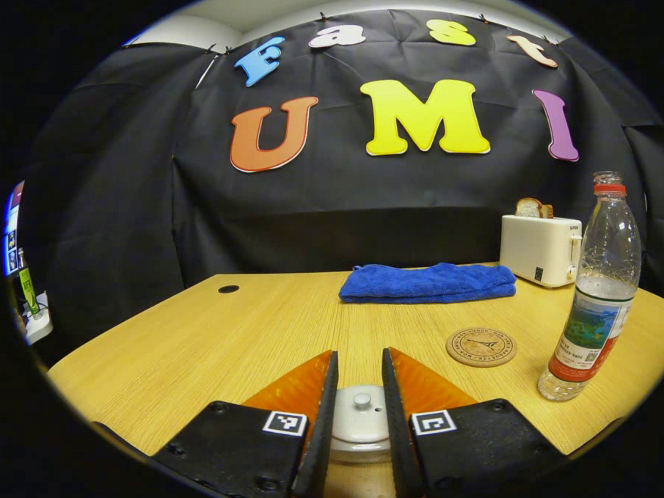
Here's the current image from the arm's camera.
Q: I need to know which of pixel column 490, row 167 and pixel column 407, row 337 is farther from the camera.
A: Pixel column 490, row 167.
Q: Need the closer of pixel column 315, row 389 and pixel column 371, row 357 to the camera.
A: Pixel column 315, row 389.
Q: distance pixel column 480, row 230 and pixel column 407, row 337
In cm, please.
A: 42.2 centimeters.
